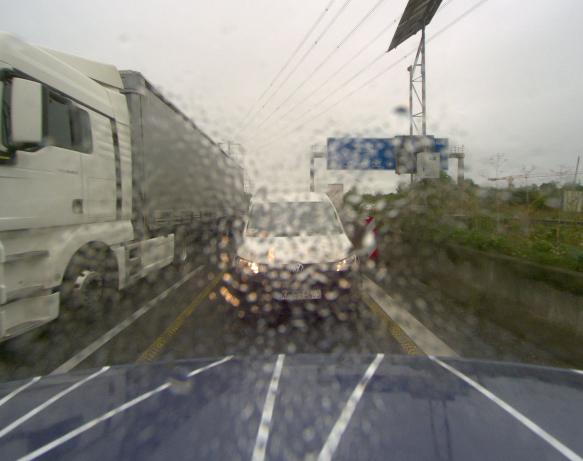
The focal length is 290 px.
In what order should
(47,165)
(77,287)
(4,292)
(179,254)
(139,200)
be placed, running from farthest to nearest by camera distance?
1. (179,254)
2. (139,200)
3. (77,287)
4. (47,165)
5. (4,292)

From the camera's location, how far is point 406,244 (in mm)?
6233

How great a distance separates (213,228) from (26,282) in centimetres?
875

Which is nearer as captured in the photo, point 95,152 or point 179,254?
point 95,152

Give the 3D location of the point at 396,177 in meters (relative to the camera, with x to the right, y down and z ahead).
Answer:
(2.99, -1.53, 8.42)

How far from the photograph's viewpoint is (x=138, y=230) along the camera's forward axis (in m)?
5.23

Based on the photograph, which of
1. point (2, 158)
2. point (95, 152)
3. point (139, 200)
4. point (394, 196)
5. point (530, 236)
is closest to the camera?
point (2, 158)

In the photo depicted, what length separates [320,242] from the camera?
452cm

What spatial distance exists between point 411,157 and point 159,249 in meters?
6.98

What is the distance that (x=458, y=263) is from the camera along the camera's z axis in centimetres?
465

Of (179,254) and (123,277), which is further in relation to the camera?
(179,254)

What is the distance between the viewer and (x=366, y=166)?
3846 centimetres

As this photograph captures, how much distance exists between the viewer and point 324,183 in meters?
23.7

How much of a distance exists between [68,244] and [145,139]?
2603 mm

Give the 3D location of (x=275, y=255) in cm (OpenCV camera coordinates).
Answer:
(-22, 33, 400)

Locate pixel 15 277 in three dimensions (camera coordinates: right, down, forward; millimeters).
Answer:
(-2731, 461, 2849)

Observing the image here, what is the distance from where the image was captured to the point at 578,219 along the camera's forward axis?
3494 mm

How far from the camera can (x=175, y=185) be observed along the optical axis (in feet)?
22.4

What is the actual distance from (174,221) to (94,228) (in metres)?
2.82

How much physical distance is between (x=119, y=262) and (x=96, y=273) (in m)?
0.40

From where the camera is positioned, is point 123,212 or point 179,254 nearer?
point 123,212

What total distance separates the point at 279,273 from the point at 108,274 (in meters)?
2.75

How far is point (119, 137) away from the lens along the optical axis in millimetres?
4542
